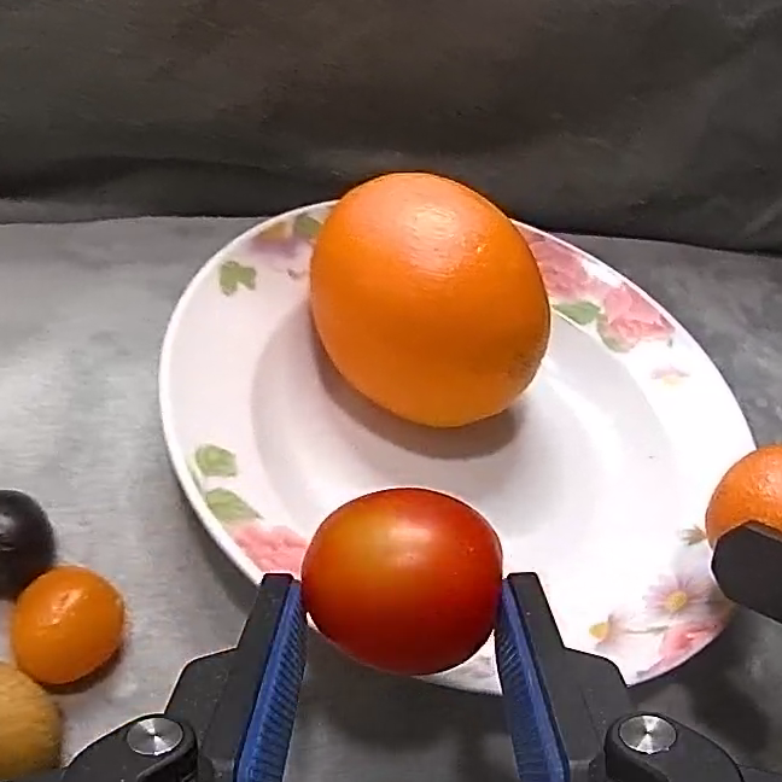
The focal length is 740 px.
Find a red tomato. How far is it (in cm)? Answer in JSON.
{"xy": [402, 579], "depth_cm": 11.1}
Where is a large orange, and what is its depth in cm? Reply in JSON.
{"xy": [427, 301], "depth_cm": 18.9}
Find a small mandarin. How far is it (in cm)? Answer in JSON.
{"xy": [65, 624], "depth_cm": 14.4}
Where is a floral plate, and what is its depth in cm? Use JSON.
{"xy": [222, 374], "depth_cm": 19.6}
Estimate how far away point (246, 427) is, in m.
0.19
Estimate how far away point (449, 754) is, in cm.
16.4
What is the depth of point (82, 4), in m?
0.19
